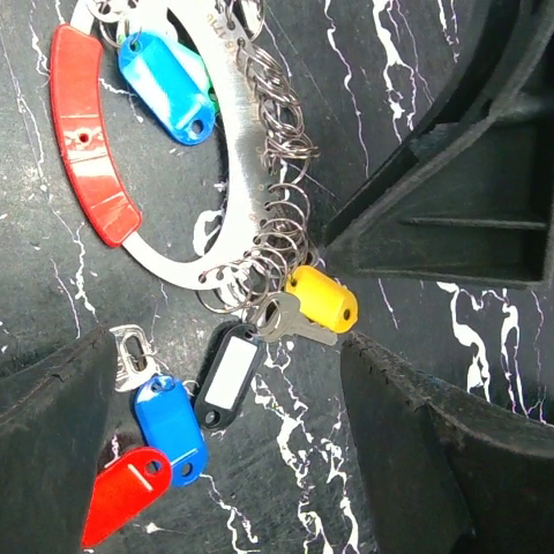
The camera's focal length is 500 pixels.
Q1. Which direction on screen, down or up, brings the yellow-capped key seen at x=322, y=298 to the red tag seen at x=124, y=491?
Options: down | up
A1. down

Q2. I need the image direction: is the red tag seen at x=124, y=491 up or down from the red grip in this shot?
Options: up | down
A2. down

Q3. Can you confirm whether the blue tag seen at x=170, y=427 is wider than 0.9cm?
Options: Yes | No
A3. Yes

